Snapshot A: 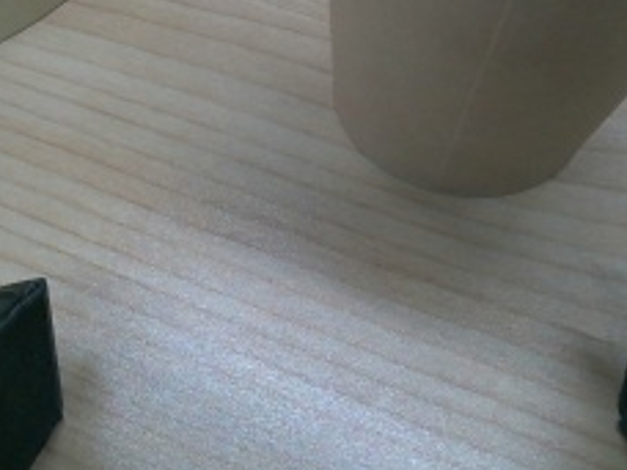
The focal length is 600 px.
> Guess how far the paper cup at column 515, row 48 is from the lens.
0.079 m
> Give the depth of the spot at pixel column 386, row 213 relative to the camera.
0.116 m
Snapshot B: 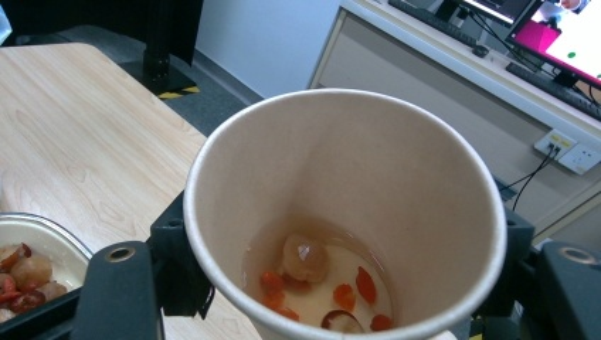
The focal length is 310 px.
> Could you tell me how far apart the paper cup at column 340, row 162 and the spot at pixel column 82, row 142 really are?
0.425 m
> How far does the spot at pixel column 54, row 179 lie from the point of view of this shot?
0.357 m
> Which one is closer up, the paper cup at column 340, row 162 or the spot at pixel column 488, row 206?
the spot at pixel column 488, row 206
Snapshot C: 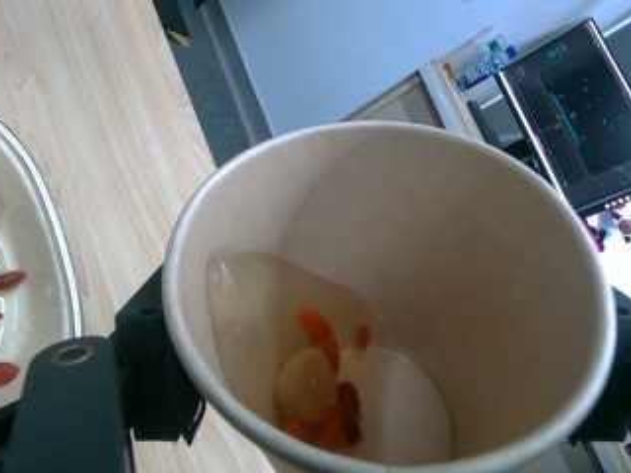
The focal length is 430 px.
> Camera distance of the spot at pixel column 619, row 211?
1.460 m
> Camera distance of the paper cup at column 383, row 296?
0.132 m
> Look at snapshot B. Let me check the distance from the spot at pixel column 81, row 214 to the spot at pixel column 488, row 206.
0.392 m
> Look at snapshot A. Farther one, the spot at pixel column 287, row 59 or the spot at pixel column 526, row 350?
the spot at pixel column 287, row 59
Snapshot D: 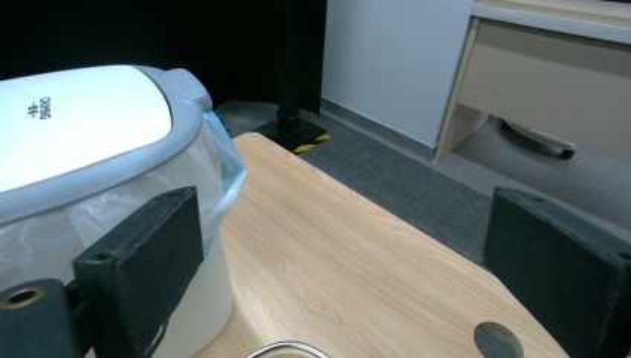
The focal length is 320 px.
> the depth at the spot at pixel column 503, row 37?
1.198 m
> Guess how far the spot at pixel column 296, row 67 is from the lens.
1.604 m
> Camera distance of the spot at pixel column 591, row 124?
1.121 m
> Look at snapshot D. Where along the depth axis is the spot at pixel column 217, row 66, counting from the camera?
1.699 m
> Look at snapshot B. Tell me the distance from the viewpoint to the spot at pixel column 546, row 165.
1.122 m
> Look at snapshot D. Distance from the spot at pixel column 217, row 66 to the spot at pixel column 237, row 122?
0.327 m
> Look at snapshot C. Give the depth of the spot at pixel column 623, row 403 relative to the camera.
0.070 m
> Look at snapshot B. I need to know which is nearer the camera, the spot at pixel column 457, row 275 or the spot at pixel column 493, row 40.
the spot at pixel column 457, row 275
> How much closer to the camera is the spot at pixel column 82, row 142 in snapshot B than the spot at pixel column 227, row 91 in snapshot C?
1.293 m
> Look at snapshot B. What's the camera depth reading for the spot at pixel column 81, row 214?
0.338 m
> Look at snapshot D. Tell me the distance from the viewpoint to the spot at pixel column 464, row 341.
0.352 m
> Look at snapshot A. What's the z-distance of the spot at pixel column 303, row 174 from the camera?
0.120 m
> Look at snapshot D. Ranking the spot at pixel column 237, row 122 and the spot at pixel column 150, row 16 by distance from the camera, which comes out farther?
the spot at pixel column 237, row 122
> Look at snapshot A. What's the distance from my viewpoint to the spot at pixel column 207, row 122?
0.125 m
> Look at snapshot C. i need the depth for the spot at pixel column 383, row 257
0.122 m
